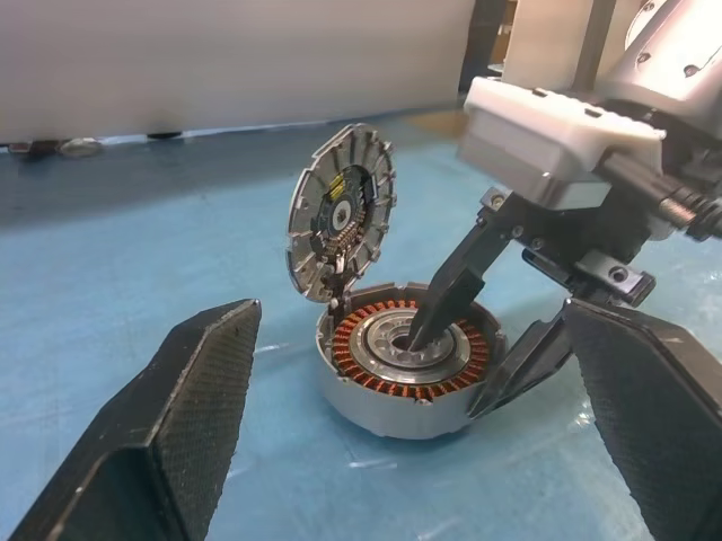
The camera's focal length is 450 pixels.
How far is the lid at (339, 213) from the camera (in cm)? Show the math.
True size ≈ 8.7 cm
Edge pixels: (311, 298), (369, 126)
Apparent size = √((369 - 311)² + (298 - 126)²) = 182 px
Distance = focal length × true size / apparent size = 450 × 8.7 / 182 = 21.5 cm
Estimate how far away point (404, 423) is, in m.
0.19
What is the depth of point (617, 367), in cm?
8.3
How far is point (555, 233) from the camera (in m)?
0.17
